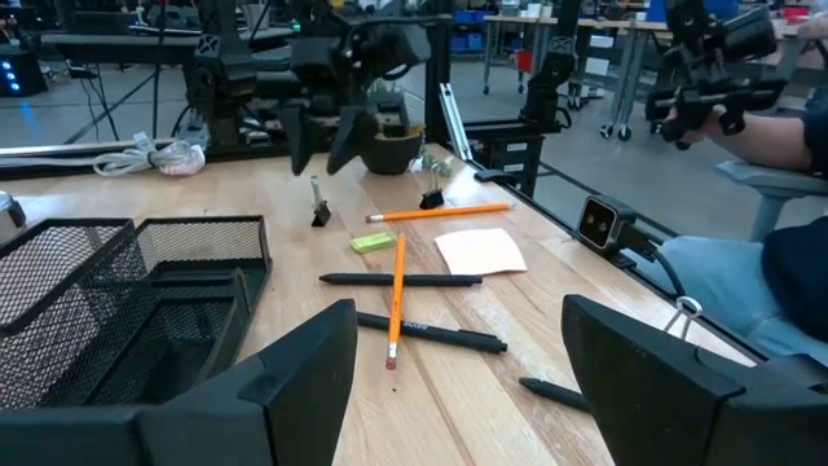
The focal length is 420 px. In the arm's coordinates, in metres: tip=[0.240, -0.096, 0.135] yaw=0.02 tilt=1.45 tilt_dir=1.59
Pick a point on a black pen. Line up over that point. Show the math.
Black pen: at (467, 338)
Where the gripper would land: below the picture
Offset right in the picture ≈ 0.030 m
Offset up in the picture ≈ 0.151 m
Picture right, in the arm's axes = (cos(yaw), sin(yaw)) = (cos(0.02), sin(0.02)) = (1.000, 0.020)
Picture up, in the arm's axes = (-sin(yaw), cos(yaw)) = (-0.020, 1.000)
Move = offset right · picture right + offset up · picture up = 0.030 · (1.000, 0.020) + 0.151 · (-0.020, 1.000) = (0.027, 0.152) m
Goal = tip + move = (0.240, -0.096) + (0.027, 0.152) = (0.267, 0.056) m
Distance to move = √(0.027² + 0.152²) = 0.154 m
Lined up before moving (within 0.02 m)? 0.154 ≥ 0.02, so no
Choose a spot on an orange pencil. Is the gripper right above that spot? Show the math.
Orange pencil: at (401, 240)
Where the gripper would land: below the picture
Offset right in the picture ≈ -0.023 m
Offset up in the picture ≈ 0.285 m
Picture right, in the arm's axes = (cos(yaw), sin(yaw)) = (cos(0.02), sin(0.02)) = (1.000, 0.020)
Picture up, in the arm's axes = (-sin(yaw), cos(yaw)) = (-0.020, 1.000)
Move = offset right · picture right + offset up · picture up = -0.023 · (1.000, 0.020) + 0.285 · (-0.020, 1.000) = (-0.029, 0.285) m
Goal = tip + move = (0.240, -0.096) + (-0.029, 0.285) = (0.211, 0.189) m
Distance to move = √((-0.029)² + 0.285²) = 0.286 m
Lined up (within 0.02 m)? 0.286 ≥ 0.02, so no
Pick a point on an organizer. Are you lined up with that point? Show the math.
Organizer: at (127, 299)
Where the gripper would land: below the picture
Offset right in the picture ≈ -0.199 m
Offset up in the picture ≈ 0.135 m
Picture right, in the arm's axes = (cos(yaw), sin(yaw)) = (cos(0.02), sin(0.02)) = (1.000, 0.020)
Picture up, in the arm's axes = (-sin(yaw), cos(yaw)) = (-0.020, 1.000)
Move = offset right · picture right + offset up · picture up = -0.199 · (1.000, 0.020) + 0.135 · (-0.020, 1.000) = (-0.202, 0.131) m
Goal = tip + move = (0.240, -0.096) + (-0.202, 0.131) = (0.038, 0.035) m
Distance to move = √((-0.202)² + 0.131²) = 0.241 m
Lined up (within 0.02 m)? 0.241 ≥ 0.02, so no
